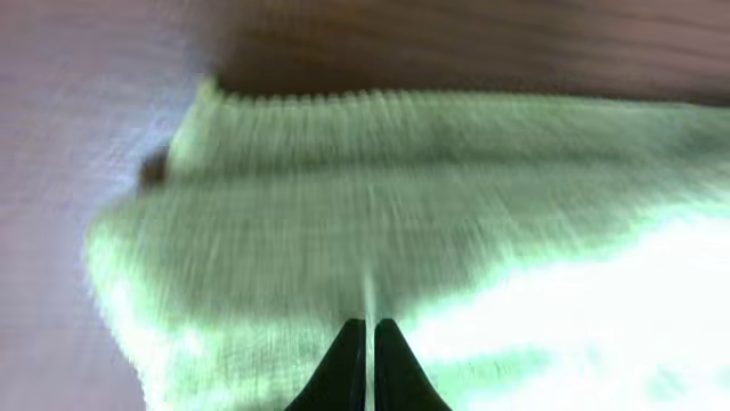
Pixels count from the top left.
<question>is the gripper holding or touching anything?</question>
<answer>maybe the green fabric, hard to tell</answer>
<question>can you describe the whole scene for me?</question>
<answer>a pale green fabric is spread over a dark, brownish surface, with an edge running across the upper part of the view. the picture is blurry and very bright light washes out the lower right. two dark, pointed gripper tips poke in from the bottom.</answer>
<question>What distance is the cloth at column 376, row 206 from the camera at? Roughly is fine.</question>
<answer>9 centimetres</answer>
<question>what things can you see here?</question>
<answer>a pale green cloth, a dark brown surface and the dark tips of a gripper.</answer>
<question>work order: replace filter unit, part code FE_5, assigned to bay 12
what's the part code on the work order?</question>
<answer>the part code is FE_5.</answer>
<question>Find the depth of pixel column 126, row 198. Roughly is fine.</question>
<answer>9 centimetres</answer>
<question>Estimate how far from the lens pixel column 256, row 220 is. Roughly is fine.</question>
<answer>8 centimetres</answer>
